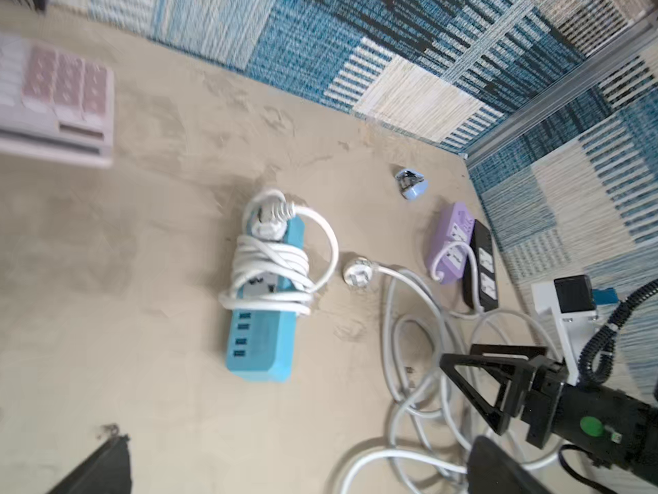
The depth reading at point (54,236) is 10.3 inches.
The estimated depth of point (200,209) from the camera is 13.8 inches.
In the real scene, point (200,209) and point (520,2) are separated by 20.5 inches, point to point.
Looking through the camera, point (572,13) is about 22.0 inches away.
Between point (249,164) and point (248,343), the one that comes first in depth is point (248,343).
